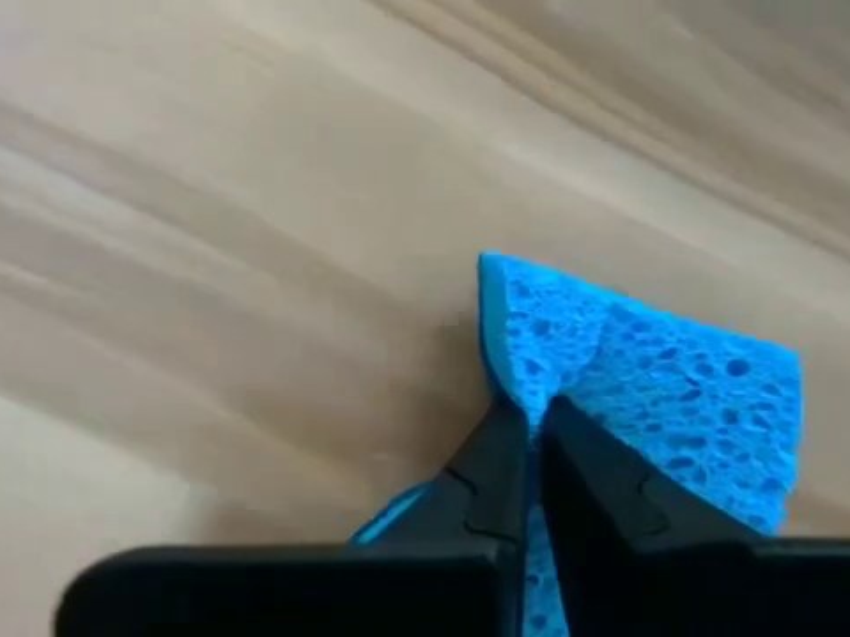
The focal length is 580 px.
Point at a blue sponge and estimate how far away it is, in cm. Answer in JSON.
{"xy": [687, 386], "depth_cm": 10.3}
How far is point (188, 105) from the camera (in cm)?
11.9
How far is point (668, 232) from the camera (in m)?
0.125
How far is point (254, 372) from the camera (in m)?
0.119
